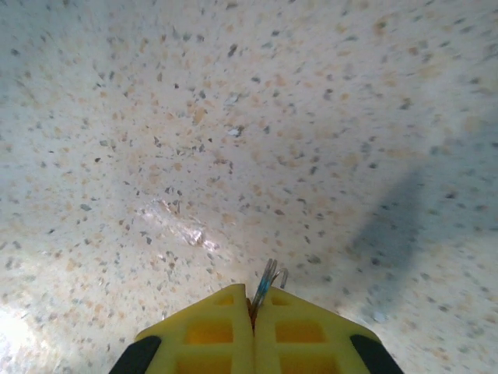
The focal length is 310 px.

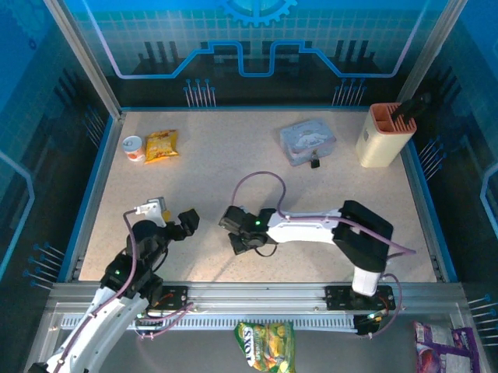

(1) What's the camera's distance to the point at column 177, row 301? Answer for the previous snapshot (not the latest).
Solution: I'd estimate 0.119 metres.
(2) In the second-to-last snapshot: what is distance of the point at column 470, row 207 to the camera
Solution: Looks like 0.096 metres.
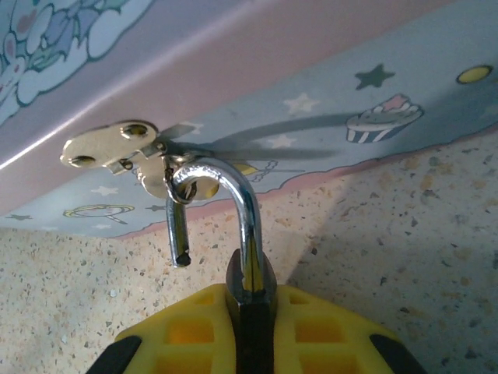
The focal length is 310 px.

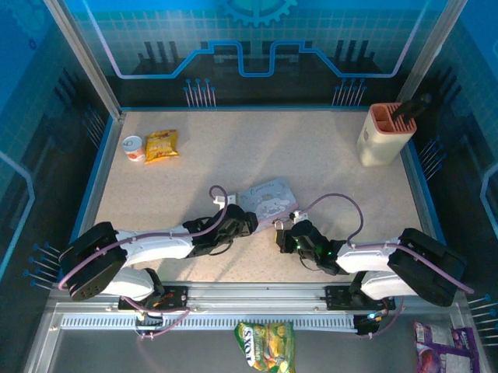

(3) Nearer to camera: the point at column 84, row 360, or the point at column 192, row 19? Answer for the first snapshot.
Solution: The point at column 192, row 19 sits closer.
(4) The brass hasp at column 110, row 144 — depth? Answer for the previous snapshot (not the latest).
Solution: That's 0.059 metres.
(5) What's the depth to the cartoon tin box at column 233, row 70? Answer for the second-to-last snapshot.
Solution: Roughly 0.046 metres.
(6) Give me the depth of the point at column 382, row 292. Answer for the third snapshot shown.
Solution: Roughly 0.087 metres.
